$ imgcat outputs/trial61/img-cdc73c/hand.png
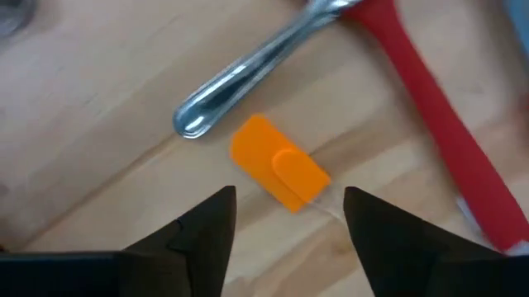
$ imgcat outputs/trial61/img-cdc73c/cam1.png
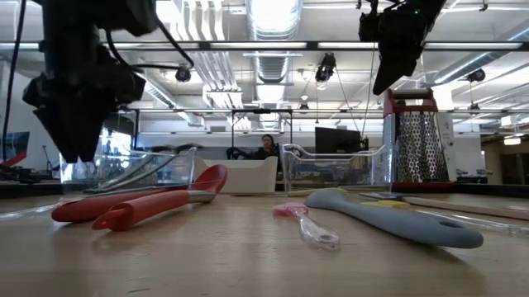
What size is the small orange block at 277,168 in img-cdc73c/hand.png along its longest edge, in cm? 5.9
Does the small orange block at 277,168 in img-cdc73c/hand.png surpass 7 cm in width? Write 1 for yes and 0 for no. 0
